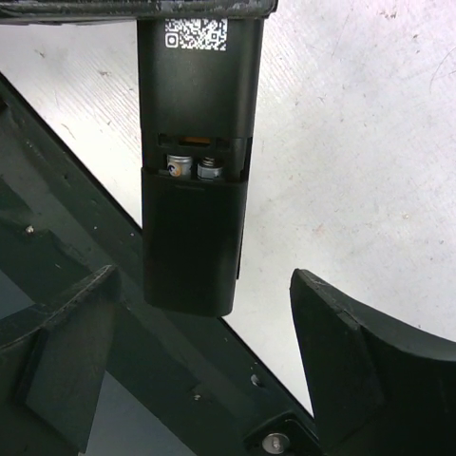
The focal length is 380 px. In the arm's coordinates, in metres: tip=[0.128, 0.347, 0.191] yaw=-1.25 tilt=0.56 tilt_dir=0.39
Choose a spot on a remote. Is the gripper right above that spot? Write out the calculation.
Remote: at (199, 90)
Where the gripper would land: (203, 272)
Error right in the picture ≈ 0.000 m
Error up in the picture ≈ 0.069 m
Picture right, in the arm's axes = (cos(yaw), sin(yaw)) = (cos(-1.25), sin(-1.25)) = (0.315, -0.949)
Picture up, in the arm's axes = (-sin(yaw), cos(yaw)) = (0.949, 0.315)
Move = error right × picture right + error up × picture up = 0.000 × (0.315, -0.949) + 0.069 × (0.949, 0.315) = (0.065, 0.022) m
Target = tip + move = (0.128, 0.347) + (0.065, 0.022) = (0.193, 0.369) m
Distance to move = √(0.065² + 0.022²) = 0.069 m
Lined up (within 0.02 m)? 0.069 ≥ 0.02, so no
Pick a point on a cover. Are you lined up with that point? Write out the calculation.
Cover: at (192, 247)
Where the gripper would land: (203, 272)
Error right in the picture ≈ -0.004 m
Error up in the picture ≈ 0.011 m
Picture right, in the arm's axes = (cos(yaw), sin(yaw)) = (cos(-1.25), sin(-1.25)) = (0.315, -0.949)
Picture up, in the arm's axes = (-sin(yaw), cos(yaw)) = (0.949, 0.315)
Move = error right × picture right + error up × picture up = -0.004 × (0.315, -0.949) + 0.011 × (0.949, 0.315) = (0.009, 0.007) m
Target = tip + move = (0.128, 0.347) + (0.009, 0.007) = (0.137, 0.354) m
Distance to move = √(0.009² + 0.007²) = 0.011 m
Lined up (within 0.02 m)? 0.011 < 0.02, so yes
